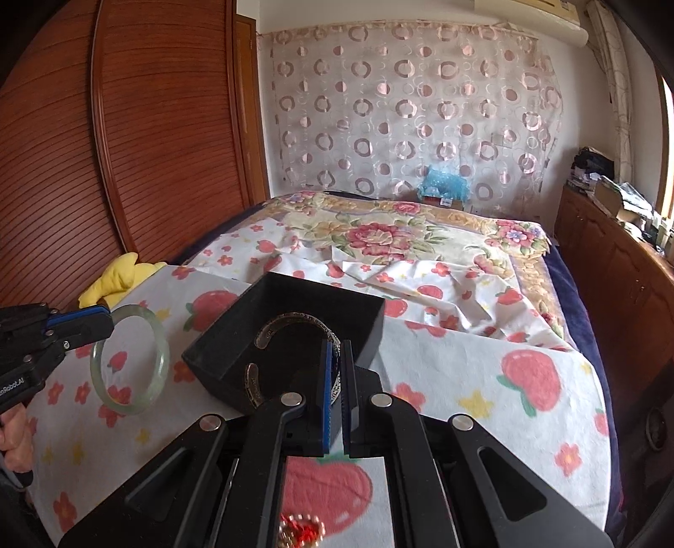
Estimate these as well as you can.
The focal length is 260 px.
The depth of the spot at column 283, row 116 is 1816 mm.
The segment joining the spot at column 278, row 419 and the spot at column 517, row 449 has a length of 206 mm.
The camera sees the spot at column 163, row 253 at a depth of 860 mm.
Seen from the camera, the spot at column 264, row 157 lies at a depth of 2072 mm.
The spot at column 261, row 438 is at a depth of 59 mm.
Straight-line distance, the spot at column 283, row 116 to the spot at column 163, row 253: 1617 mm.
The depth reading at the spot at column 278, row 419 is 68 mm.
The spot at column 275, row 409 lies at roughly 72 mm from the camera.
